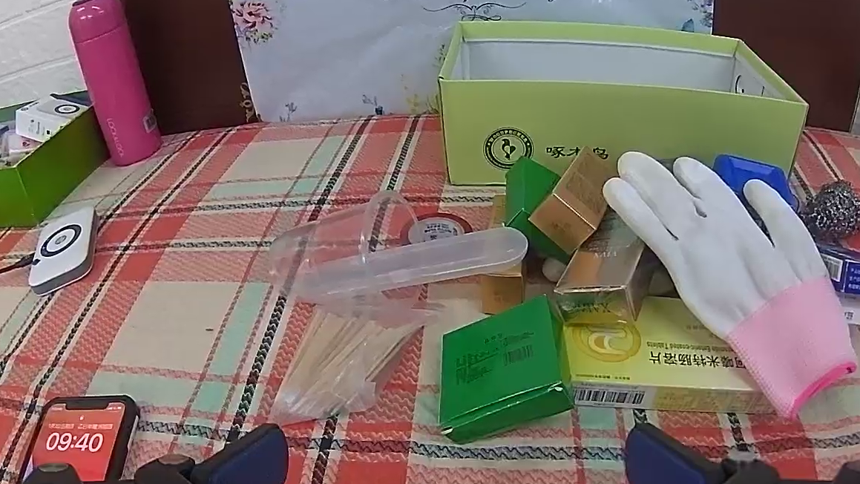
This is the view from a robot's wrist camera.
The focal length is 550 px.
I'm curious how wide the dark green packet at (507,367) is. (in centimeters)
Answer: 6.3
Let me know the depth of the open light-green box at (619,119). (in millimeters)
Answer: 365
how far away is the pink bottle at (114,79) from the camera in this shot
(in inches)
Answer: 18.3
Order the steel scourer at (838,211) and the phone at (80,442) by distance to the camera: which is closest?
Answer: phone
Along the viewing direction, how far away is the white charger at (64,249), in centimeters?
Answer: 36.7
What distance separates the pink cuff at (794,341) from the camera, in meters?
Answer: 0.237
